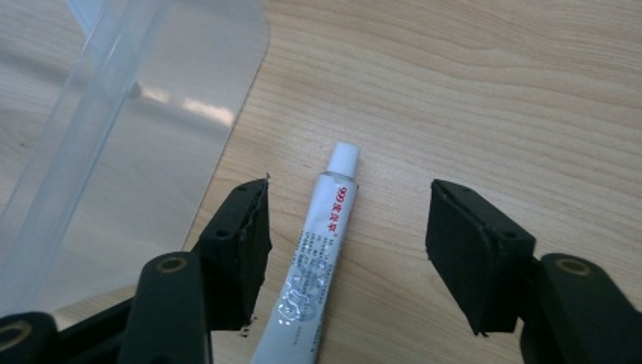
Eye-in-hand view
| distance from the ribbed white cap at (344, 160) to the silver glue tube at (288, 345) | 9.5 centimeters. |
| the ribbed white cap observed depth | 16.6 centimeters. |
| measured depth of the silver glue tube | 15.9 centimeters. |
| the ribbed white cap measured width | 1.3 centimeters. |
